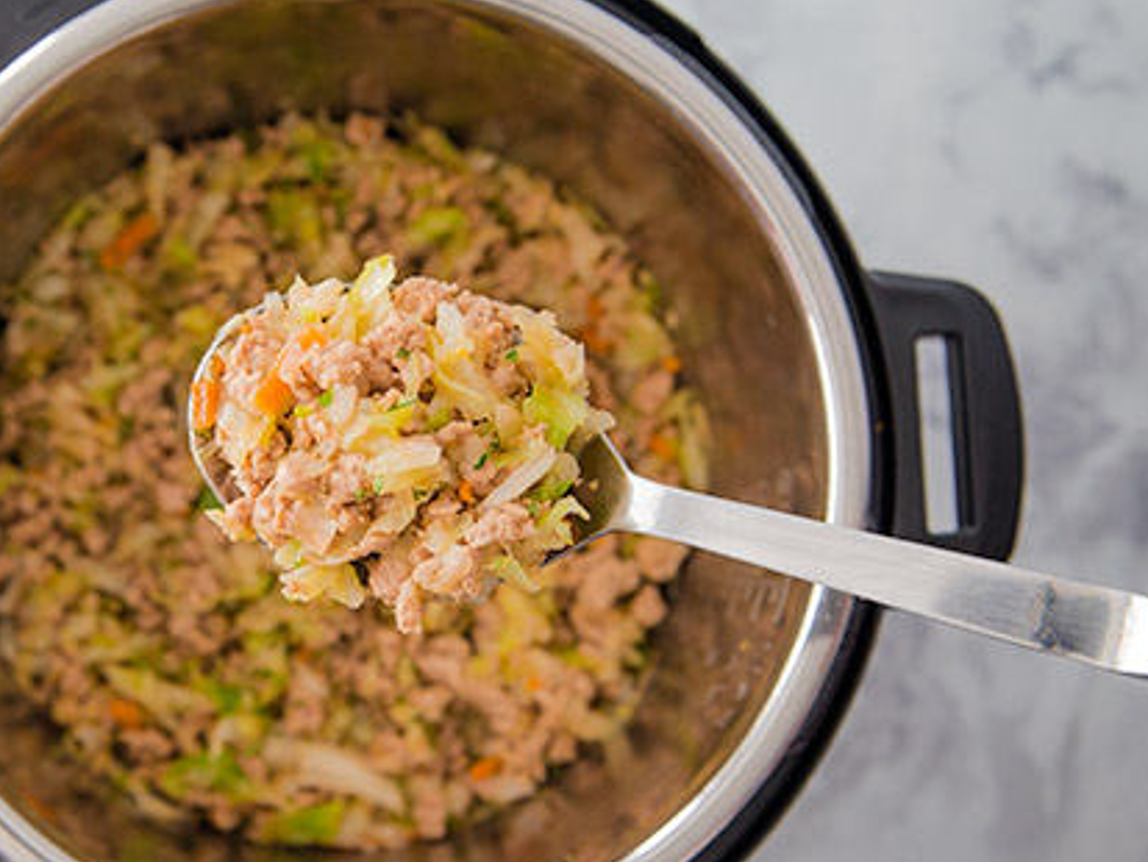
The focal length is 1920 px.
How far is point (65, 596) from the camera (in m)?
0.533
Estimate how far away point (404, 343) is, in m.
0.413
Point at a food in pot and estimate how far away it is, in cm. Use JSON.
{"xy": [207, 602], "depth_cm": 52.9}
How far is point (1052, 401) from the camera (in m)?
0.579
